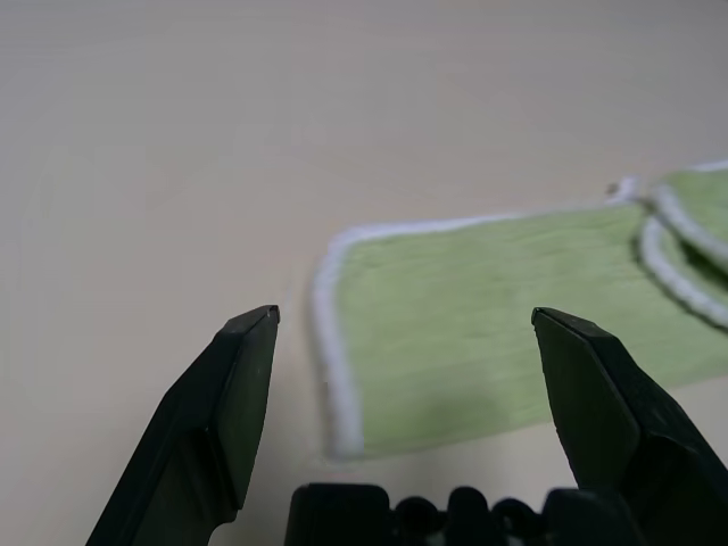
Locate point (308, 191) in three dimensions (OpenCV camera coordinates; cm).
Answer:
(-3.3, -5.0, 26.6)

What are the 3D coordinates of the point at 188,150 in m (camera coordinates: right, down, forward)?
(-0.108, -0.077, 0.275)

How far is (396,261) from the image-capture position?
24.1cm

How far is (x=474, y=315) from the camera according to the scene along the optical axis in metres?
0.225

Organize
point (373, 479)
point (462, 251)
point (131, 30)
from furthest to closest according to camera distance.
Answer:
point (131, 30) → point (462, 251) → point (373, 479)

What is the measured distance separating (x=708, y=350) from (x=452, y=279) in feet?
0.444

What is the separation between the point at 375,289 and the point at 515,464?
100 mm

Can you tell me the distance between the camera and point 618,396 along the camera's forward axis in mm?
83

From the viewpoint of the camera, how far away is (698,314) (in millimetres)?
241

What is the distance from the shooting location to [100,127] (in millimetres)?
277

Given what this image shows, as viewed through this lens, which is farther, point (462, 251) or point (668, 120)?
point (668, 120)

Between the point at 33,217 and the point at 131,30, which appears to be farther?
the point at 131,30

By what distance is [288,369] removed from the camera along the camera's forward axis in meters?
0.191

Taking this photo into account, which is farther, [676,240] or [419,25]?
[419,25]

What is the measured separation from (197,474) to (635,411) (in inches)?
3.04

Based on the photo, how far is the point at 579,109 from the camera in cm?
38.5

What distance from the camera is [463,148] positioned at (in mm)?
320

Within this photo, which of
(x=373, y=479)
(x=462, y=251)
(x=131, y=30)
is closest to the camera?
(x=373, y=479)

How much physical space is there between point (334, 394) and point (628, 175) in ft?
0.917

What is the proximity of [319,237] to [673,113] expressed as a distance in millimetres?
374

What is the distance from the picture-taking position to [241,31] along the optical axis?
39.0 cm

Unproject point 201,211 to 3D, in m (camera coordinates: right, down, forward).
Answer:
(-0.088, -0.035, 0.243)

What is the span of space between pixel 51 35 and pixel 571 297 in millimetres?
411
